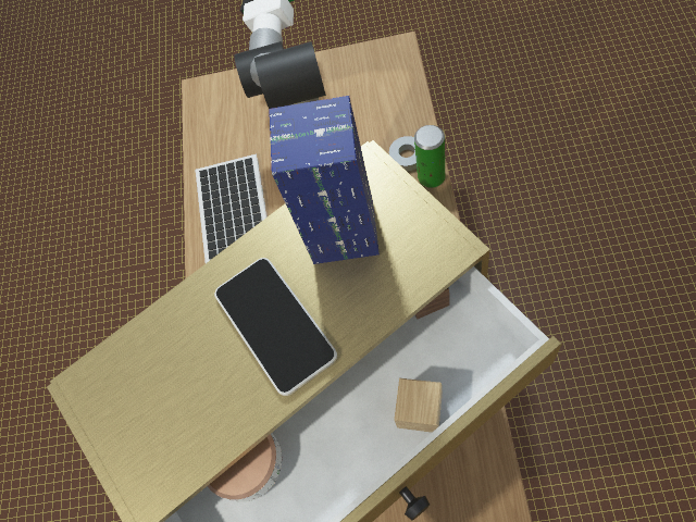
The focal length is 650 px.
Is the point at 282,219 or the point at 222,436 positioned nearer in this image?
the point at 222,436

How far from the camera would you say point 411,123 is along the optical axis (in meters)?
1.314

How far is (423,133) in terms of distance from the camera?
44.76 inches

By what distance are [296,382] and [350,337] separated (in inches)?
2.90

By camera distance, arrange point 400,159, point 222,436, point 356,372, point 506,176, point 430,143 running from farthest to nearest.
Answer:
point 506,176 > point 400,159 > point 430,143 > point 356,372 > point 222,436

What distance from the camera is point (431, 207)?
0.738m

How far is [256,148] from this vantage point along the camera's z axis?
1.345 meters

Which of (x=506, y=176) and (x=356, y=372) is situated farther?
(x=506, y=176)

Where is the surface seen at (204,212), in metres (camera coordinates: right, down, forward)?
(-0.281, -0.095, 1.275)

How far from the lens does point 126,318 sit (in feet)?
6.376

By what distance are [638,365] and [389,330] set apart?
4.006 feet

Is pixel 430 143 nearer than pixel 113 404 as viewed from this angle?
No

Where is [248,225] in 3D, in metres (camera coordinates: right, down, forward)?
(-0.191, -0.068, 1.247)

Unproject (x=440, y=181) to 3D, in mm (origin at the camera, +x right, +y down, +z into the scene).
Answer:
(176, -151, 1227)

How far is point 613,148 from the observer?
194.4 centimetres

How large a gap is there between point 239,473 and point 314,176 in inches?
13.06

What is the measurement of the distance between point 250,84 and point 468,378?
0.638 meters

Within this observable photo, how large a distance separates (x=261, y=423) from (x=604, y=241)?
143.0 centimetres

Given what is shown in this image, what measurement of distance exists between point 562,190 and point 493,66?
0.516 m

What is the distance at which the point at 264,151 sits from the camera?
52.69 inches

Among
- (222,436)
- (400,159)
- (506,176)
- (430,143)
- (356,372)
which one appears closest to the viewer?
(222,436)

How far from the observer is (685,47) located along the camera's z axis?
2.061 metres

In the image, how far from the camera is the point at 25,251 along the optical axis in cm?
210.3
